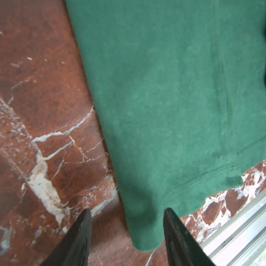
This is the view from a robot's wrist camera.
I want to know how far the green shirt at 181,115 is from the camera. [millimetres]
113 mm

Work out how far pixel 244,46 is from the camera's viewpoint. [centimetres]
13.7 cm

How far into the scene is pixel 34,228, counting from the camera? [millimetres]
89 mm

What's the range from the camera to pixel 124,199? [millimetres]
108 mm

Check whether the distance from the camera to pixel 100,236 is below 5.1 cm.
No

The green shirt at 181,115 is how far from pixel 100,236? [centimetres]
10.1 cm

